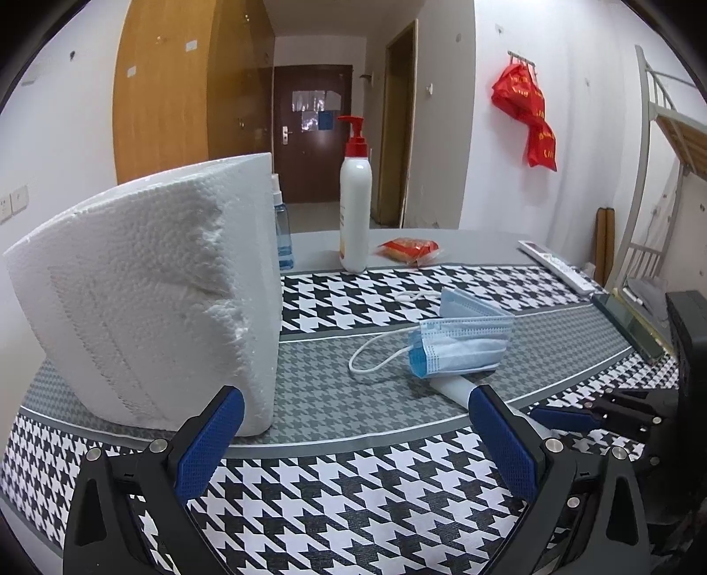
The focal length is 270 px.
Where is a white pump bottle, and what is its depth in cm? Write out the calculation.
Position in the image: (354, 212)
Endpoints: (339, 194), (371, 194)
Apparent size = 371 - 339 = 32 px
Real size ≈ 3.7 cm
Depth = focal length · real size / apparent size = 270 · 3.7 / 32 = 31.2 cm
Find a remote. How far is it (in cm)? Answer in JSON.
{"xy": [556, 267], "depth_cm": 37.7}
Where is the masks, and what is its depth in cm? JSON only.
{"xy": [459, 345], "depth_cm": 19.6}
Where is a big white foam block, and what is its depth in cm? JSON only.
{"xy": [154, 301], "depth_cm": 9.3}
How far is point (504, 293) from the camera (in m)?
0.33
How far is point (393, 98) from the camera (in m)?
2.05
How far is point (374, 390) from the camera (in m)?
0.20
